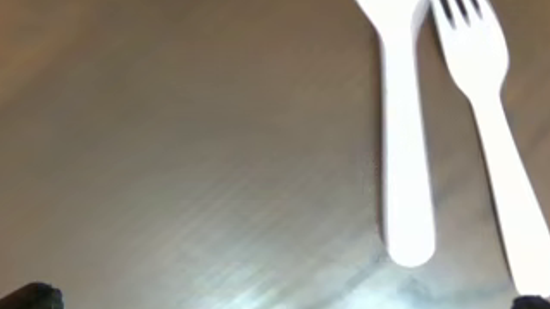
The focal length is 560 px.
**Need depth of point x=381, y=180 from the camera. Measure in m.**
It's roughly 0.247 m from the lens.

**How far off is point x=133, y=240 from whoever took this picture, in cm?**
Approximately 24.8 cm.

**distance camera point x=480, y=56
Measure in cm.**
It's roughly 23.1 cm from the lens.

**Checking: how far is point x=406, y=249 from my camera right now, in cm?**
Roughly 25.3 cm.

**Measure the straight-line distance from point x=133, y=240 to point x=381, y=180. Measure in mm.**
Just about 112 mm.

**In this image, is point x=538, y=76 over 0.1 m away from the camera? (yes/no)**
Yes

